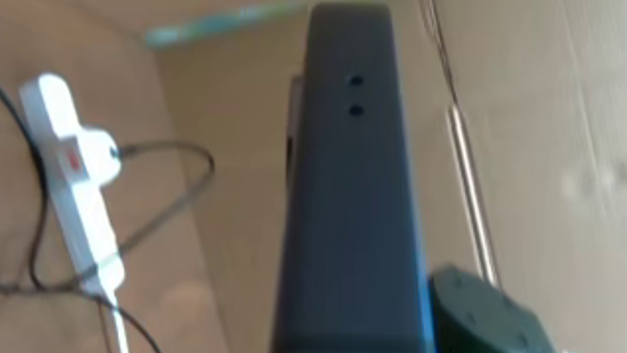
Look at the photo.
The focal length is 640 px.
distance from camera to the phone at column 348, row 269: 69 millimeters
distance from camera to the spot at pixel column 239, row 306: 1047 millimeters
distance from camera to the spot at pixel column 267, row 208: 1043 millimeters
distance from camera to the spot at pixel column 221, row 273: 1049 millimeters
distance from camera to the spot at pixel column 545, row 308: 1008 millimeters
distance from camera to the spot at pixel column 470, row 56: 1018 millimeters
